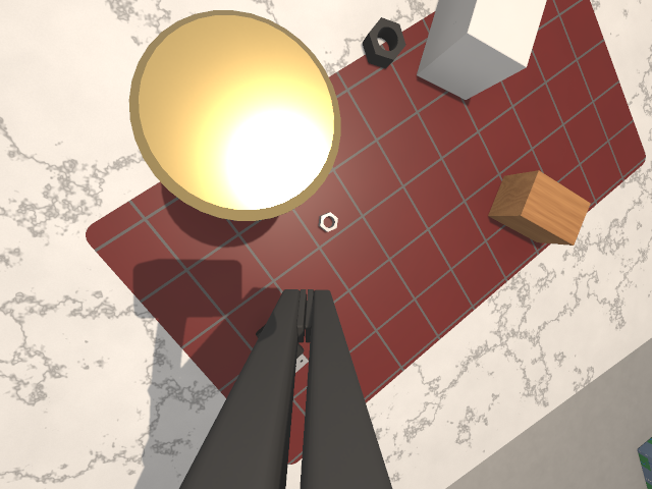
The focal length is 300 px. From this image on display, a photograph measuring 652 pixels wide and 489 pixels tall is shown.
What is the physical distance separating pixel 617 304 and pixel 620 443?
1.786 m

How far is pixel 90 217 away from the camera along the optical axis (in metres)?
0.191

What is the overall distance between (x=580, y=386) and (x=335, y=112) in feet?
1.276

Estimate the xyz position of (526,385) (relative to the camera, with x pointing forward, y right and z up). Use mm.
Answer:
(298, 198, -140)

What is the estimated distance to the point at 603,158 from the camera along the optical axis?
0.298m

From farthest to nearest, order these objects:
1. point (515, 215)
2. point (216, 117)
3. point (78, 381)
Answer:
1. point (515, 215)
2. point (78, 381)
3. point (216, 117)

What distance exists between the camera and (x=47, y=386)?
19.3 centimetres

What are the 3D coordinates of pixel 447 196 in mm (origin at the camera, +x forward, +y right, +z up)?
(256, 103, 41)

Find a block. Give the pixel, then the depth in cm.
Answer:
[539, 208], 24.0 cm

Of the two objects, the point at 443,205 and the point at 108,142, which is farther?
the point at 443,205

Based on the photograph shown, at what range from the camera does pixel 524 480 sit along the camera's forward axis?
4.223 feet

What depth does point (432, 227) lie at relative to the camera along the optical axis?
0.255 metres

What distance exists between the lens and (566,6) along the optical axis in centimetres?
27.1

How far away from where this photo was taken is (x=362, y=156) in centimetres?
23.3

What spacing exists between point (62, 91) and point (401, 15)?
0.239 meters

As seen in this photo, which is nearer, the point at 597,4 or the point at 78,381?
the point at 78,381

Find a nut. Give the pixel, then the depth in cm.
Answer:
[333, 221], 22.8 cm

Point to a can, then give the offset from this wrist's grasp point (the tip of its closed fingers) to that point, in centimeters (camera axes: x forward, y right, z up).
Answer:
(234, 115), offset (-2.2, -2.4, 6.7)

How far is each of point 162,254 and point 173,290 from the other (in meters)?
0.026

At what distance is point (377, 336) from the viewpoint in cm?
25.0
